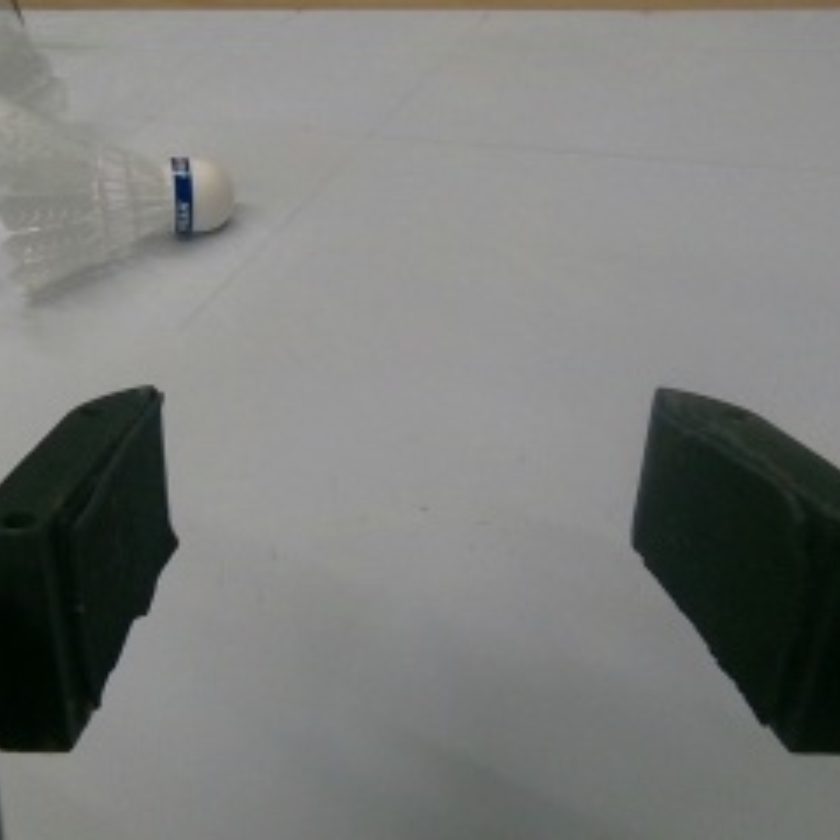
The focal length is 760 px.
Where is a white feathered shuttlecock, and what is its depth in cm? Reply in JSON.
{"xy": [92, 197], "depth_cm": 24.6}
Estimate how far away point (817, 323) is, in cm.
20.0
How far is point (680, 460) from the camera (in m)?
0.090
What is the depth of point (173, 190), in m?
0.259
